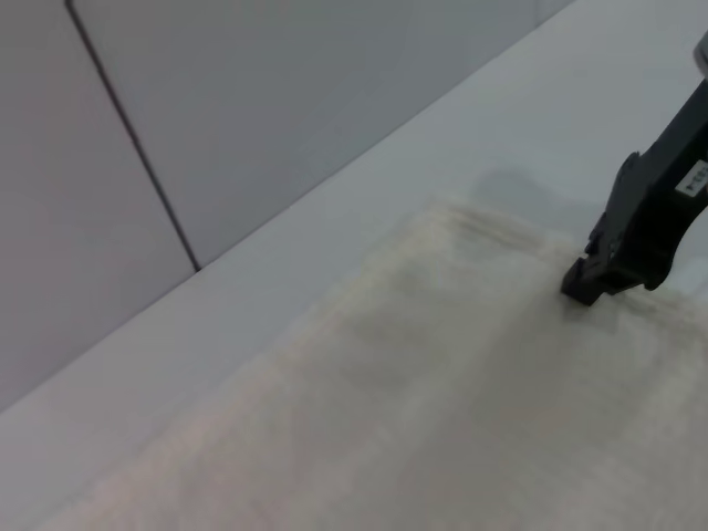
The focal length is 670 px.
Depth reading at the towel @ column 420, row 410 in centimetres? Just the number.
36.7
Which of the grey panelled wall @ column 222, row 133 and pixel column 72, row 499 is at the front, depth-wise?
pixel column 72, row 499
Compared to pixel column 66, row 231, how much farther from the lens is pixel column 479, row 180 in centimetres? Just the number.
9.7
